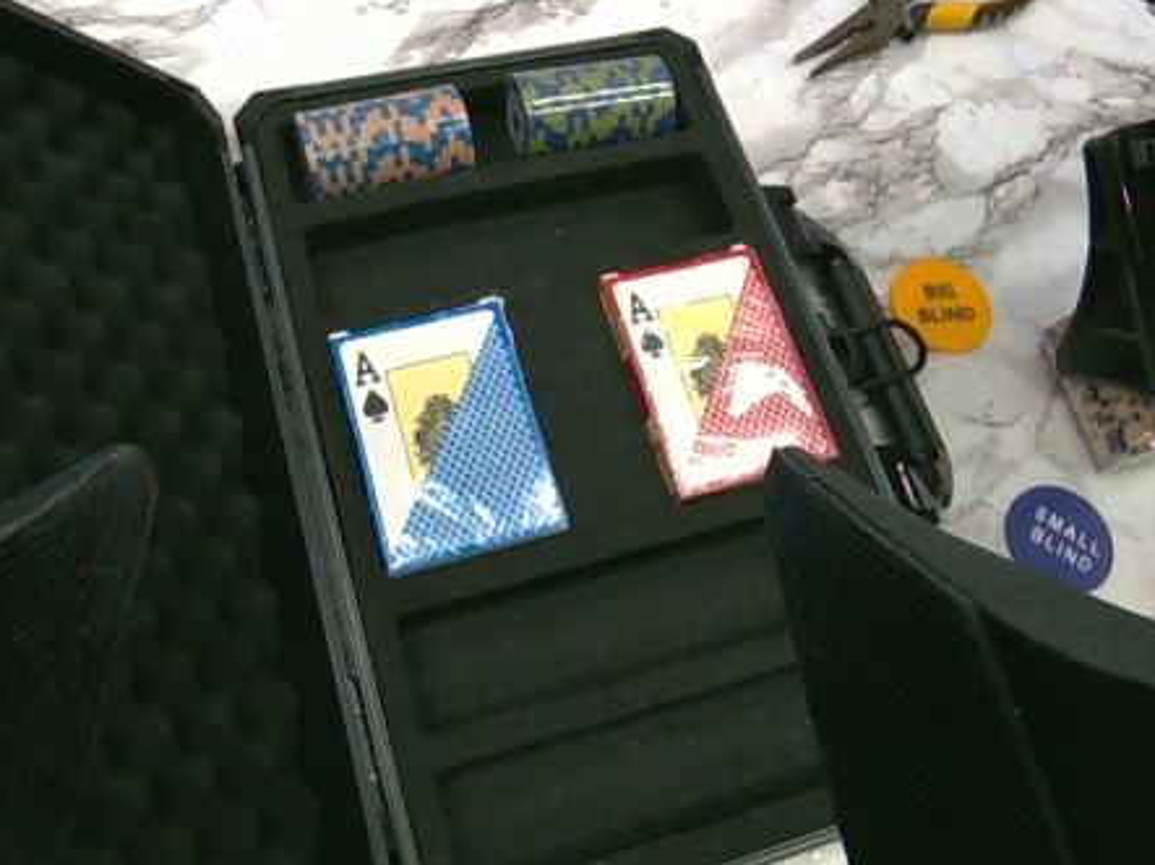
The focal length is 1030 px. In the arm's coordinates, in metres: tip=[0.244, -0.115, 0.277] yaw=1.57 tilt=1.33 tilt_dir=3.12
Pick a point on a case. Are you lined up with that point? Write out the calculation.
Case: pixel (535, 738)
Going straight down, the gripper lands at: (413, 676)
Offset right in the image ≈ 0.041 m
Offset up in the image ≈ -0.019 m
Image right, in the arm's axes = (cos(yaw), sin(yaw)) = (cos(1.57), sin(1.57)) = (0.001, 1.000)
Image up, in the arm's axes = (-sin(yaw), cos(yaw)) = (-1.000, 0.001)
Move = offset right · image right + offset up · image up = 0.041 · (0.001, 1.000) + (-0.019) · (-1.000, 0.001) = (0.019, 0.041) m
New position = tip + move = (0.244, -0.115) + (0.019, 0.041) = (0.263, -0.074) m
Distance to move = √(0.019² + 0.041²) = 0.045 m
Lined up (within 0.02 m)? 0.045 ≥ 0.02, so no
